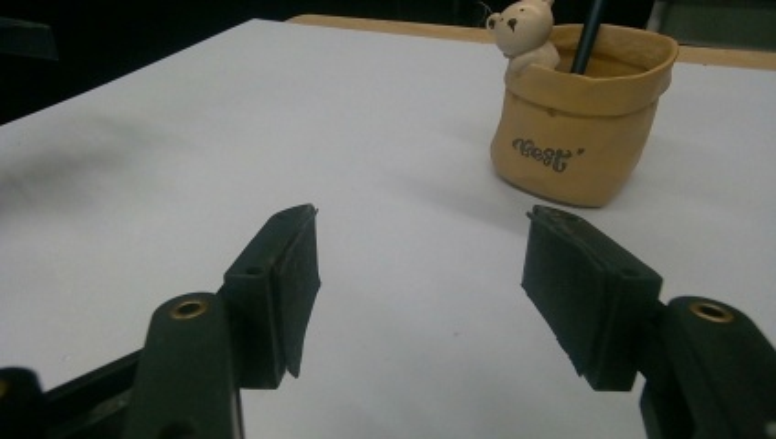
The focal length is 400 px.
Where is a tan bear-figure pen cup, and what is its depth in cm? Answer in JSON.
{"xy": [575, 125], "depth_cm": 19.1}
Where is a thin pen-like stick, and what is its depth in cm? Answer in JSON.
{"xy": [592, 26], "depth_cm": 20.7}
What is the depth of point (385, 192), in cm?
25.8
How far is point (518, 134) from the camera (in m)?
0.21
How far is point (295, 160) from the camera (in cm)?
30.3
